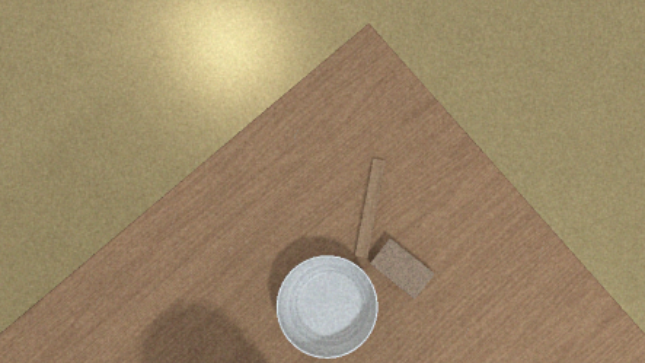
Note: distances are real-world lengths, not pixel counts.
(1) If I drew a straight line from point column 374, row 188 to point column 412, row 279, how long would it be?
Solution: 4.8 inches
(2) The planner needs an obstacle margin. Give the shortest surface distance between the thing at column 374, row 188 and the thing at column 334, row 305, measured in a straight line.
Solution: 0.8 inches
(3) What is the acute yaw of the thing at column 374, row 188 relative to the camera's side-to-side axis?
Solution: 79 degrees
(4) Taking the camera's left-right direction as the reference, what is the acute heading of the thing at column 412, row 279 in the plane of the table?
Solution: 39 degrees
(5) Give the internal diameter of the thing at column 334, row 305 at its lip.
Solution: 4.6 inches
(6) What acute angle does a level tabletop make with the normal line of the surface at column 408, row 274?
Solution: 90 degrees
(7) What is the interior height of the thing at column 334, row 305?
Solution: 1.6 inches
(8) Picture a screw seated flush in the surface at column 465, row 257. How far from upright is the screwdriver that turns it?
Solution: 0 degrees
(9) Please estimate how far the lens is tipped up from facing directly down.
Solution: 10 degrees
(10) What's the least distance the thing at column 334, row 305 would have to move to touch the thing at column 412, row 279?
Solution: 0.7 inches
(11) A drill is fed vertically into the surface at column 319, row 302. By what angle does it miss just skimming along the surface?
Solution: 90 degrees
